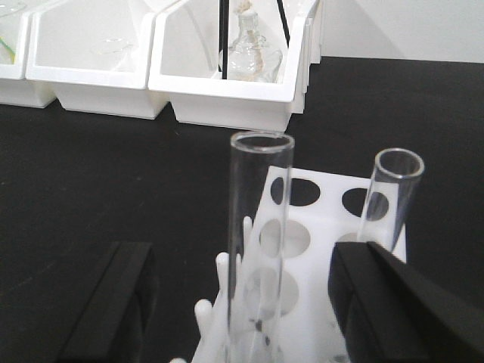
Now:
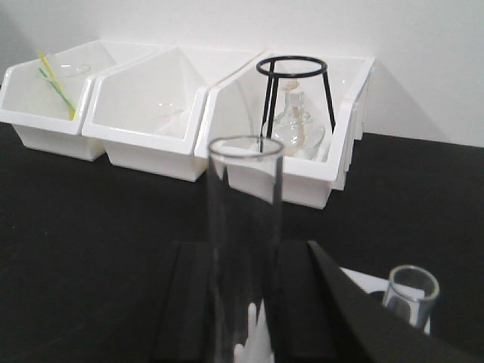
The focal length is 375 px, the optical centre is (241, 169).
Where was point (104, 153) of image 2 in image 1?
[55, 98]
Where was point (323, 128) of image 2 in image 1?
[280, 52]
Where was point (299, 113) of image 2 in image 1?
[255, 37]
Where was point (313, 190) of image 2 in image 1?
[272, 115]
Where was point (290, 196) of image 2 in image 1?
[250, 123]
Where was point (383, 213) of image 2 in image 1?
[341, 131]
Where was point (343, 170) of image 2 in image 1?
[301, 92]
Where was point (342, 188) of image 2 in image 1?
[301, 111]
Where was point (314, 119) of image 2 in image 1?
[270, 43]
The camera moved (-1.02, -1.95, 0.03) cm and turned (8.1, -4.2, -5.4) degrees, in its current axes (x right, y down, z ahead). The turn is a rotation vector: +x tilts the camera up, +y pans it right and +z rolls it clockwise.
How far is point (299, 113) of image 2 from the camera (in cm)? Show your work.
Same point in image 1: (255, 37)
Lens distortion: small
With the camera's turn undone = (255, 37) rotated by (-8.1, 4.2, 5.4) degrees = (291, 97)
Parallax in y = 97 - 113 = -16 px
Pixels from centre = 97 - 169 = -72 px
Depth = (focal length * move down - pixels from centre * move ahead) / parallax = (375 * (-1.95) - (-72) * 0.03) / (-16) = (-731.25 - (-2.16)) / (-16) = -729.09 / (-16) = 45.6 cm
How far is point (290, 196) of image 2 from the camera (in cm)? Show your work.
Same point in image 1: (250, 123)
Lens distortion: small
With the camera's turn undone = (250, 123) rotated by (-8.1, 4.2, 5.4) degrees = (279, 178)
Parallax in y = 178 - 196 = -18 px
Pixels from centre = 178 - 169 = 9 px
Depth = (focal length * move down - pixels from centre * move ahead) / parallax = (375 * (-1.95) - 9 * 0.03) / (-18) = (-731.25 - 0.27) / (-18) = -731.52 / (-18) = 40.6 cm
